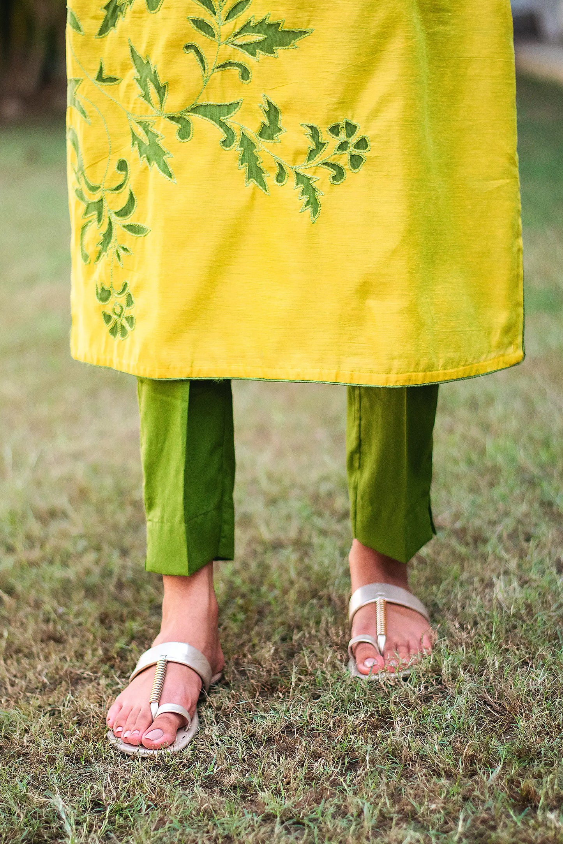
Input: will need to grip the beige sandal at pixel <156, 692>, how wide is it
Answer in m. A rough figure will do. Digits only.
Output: 0.1
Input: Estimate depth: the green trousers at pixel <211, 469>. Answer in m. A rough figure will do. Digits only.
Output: 1.5
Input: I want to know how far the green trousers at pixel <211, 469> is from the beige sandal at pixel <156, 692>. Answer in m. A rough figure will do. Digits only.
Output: 0.3
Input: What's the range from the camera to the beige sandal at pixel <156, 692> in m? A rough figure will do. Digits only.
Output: 1.5
